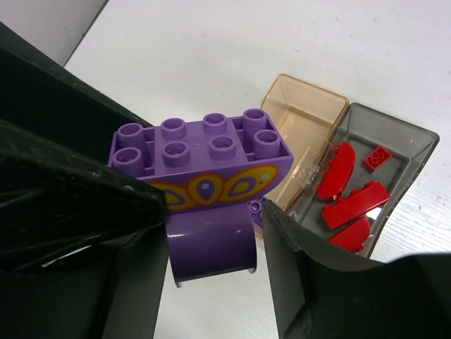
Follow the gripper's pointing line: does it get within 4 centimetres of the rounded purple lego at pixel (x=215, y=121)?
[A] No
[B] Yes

A

